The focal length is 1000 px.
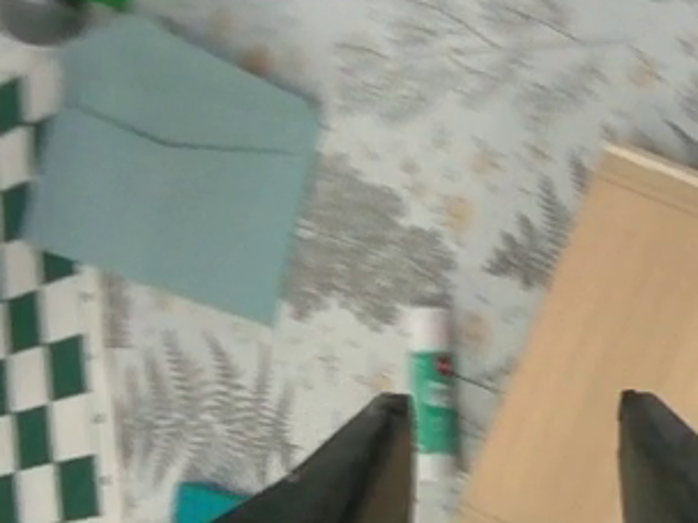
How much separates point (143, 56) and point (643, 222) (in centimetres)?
33.5

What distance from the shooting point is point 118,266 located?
629 mm

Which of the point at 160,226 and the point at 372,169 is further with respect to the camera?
the point at 160,226

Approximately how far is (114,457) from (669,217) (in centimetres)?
36.2

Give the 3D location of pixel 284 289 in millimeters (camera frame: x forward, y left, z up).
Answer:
(549, 32, -15)

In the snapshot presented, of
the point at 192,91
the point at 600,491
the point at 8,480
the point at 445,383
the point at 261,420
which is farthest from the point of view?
the point at 8,480

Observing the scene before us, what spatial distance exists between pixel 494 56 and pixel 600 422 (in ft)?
0.61

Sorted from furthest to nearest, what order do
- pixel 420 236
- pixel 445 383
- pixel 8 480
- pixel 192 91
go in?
pixel 8 480, pixel 192 91, pixel 420 236, pixel 445 383

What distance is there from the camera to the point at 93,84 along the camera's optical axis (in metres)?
0.66

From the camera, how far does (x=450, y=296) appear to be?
48.4 centimetres

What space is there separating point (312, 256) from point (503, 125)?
12.9 centimetres

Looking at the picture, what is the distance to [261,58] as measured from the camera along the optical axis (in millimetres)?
580

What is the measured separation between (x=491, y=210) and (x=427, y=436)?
111 mm

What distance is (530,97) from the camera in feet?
1.54

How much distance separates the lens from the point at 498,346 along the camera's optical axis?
0.47 meters

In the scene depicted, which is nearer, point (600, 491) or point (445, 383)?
point (600, 491)

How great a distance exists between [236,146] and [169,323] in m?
0.11

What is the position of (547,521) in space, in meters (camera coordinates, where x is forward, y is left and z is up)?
(0.434, -0.088, -0.116)

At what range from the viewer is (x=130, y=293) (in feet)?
2.04

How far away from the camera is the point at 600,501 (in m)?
0.42

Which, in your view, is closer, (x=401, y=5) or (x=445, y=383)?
(x=445, y=383)

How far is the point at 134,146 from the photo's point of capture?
2.067 feet

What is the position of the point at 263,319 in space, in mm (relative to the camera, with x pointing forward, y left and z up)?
(555, 44, -31)
